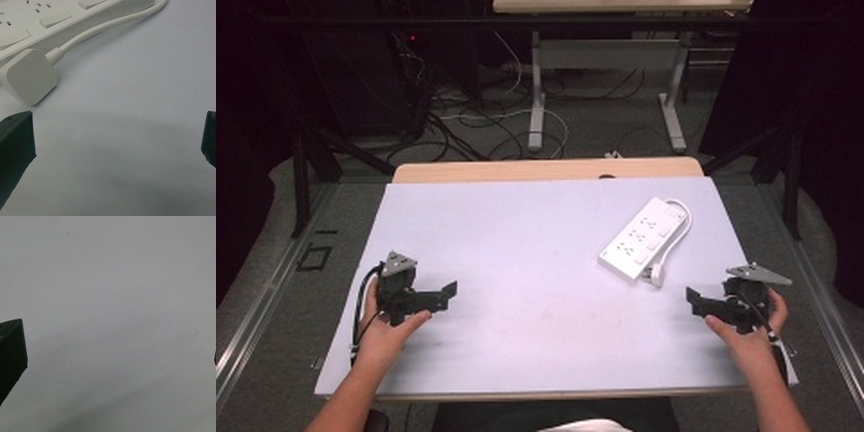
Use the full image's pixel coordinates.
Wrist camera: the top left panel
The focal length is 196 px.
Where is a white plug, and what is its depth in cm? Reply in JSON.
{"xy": [28, 75], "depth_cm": 15.0}
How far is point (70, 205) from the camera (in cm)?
12.2
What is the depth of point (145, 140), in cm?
14.5
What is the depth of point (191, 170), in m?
0.130
